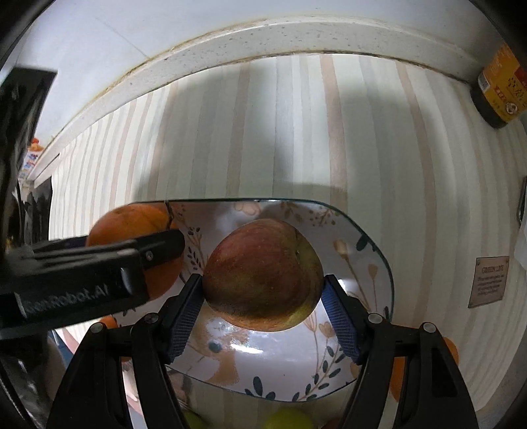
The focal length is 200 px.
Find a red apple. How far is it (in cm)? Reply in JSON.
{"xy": [264, 276], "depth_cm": 8.1}
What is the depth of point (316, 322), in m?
0.136
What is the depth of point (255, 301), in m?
0.081
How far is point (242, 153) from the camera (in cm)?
16.5
